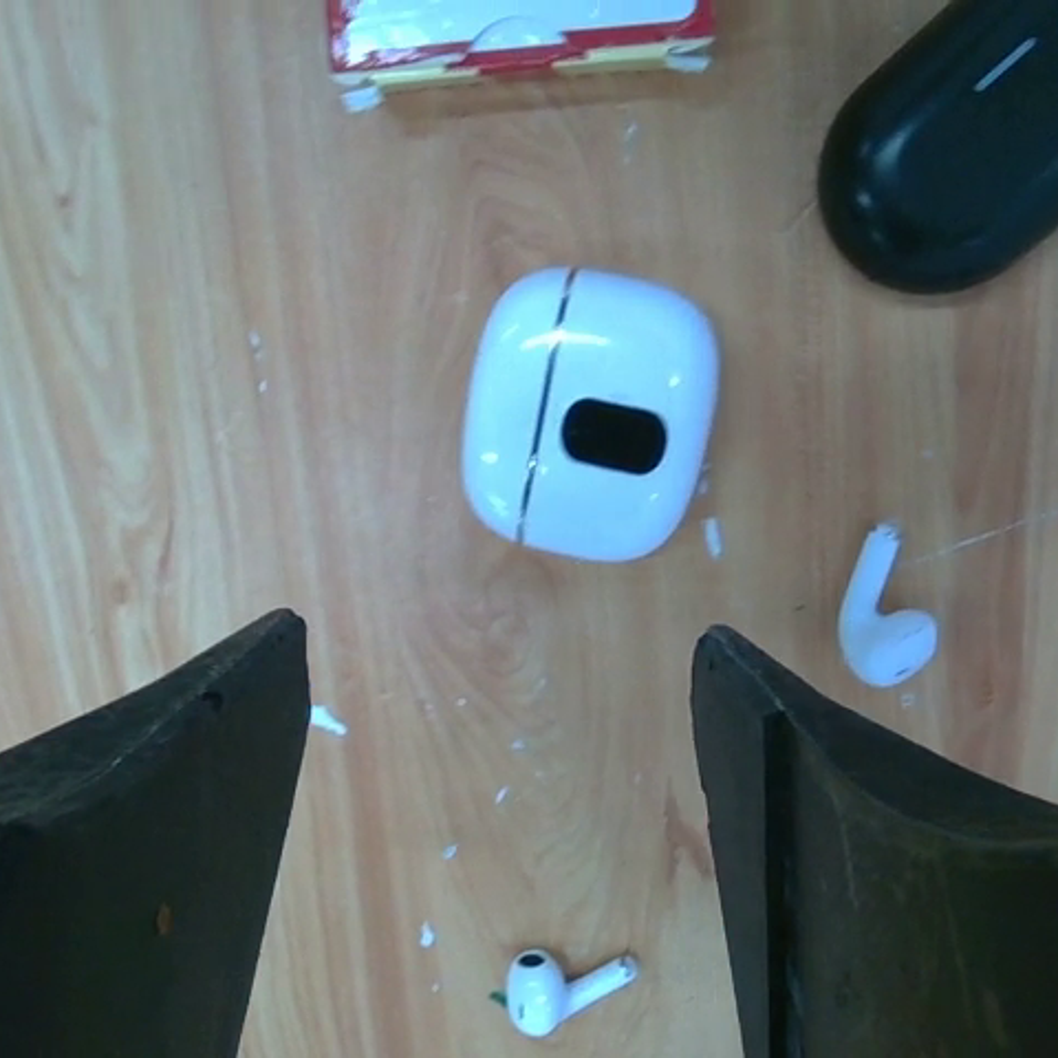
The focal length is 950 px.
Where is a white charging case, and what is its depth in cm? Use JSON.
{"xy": [594, 395], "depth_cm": 16.7}
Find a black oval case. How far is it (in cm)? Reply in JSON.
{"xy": [1034, 93], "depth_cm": 14.3}
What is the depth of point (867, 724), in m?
0.099
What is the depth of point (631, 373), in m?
0.166
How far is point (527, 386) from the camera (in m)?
0.169
